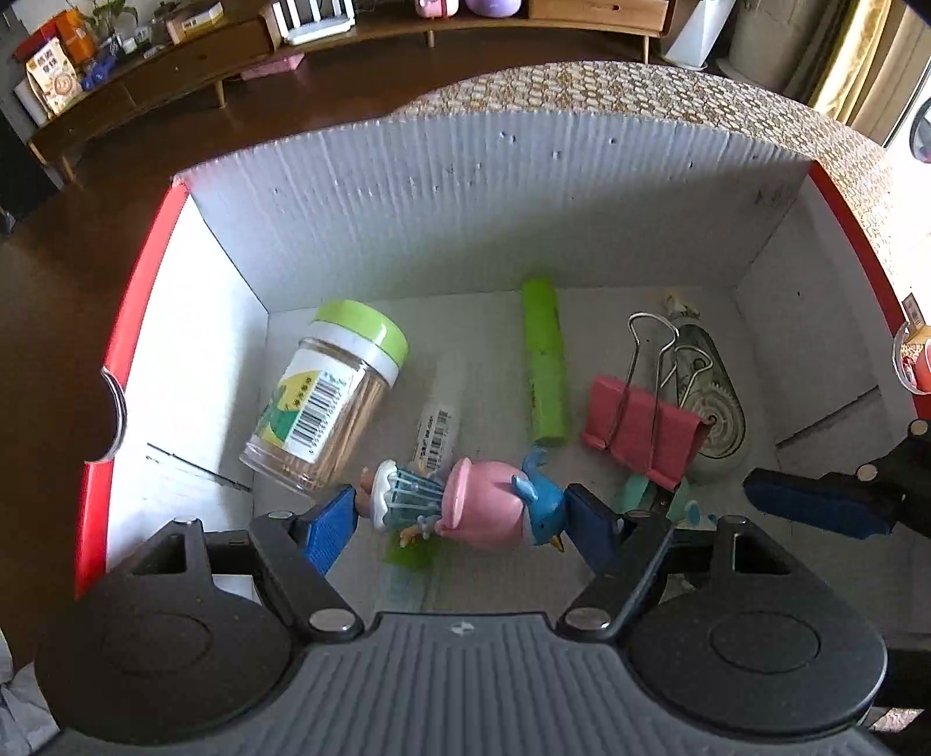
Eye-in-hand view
(1) If a reach ended at the jar @ [350, 355] instead of the pink binder clip @ [654, 437], which way must the arm go to fix it, right or left?
Solution: right
(2) If you swept your eyes down from the top edge of the picture, which of the pink binder clip @ [654, 437] or the green tube @ [538, 295] would you come to first?
Solution: the green tube
(3) If the robot visits the pink binder clip @ [654, 437] first and then the jar @ [350, 355], which way does it travel between them, left or right?
Solution: left
(4) If this photo were flipped upside down, would the pink binder clip @ [654, 437] appear below the green tube @ [538, 295]?
Solution: no
